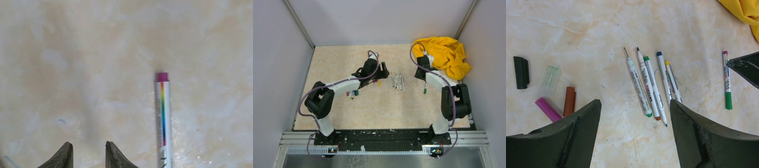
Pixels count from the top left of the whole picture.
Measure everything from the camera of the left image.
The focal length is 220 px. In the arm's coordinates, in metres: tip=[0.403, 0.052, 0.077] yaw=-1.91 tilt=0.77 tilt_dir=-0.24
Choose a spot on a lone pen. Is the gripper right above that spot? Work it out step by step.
Lone pen: at (162, 126)
Where the gripper would land: (96, 132)
Offset right in the image ≈ 0.060 m
Offset up in the image ≈ 0.007 m
Image right, in the arm's axes = (cos(yaw), sin(yaw)) = (cos(-1.91), sin(-1.91)) = (-0.333, -0.943)
Image up, in the arm's axes = (-sin(yaw), cos(yaw)) = (0.943, -0.333)
Move = offset right * image right + offset up * image up = 0.060 * (-0.333, -0.943) + 0.007 * (0.943, -0.333) = (-0.013, -0.059) m
Goal = tip + move = (0.403, 0.052) + (-0.013, -0.059) = (0.390, -0.007) m
Length of the move = sqrt((-0.013)^2 + (-0.059)^2) = 0.060 m
Lined up (within 0.02 m)? 0.060 >= 0.02, so no
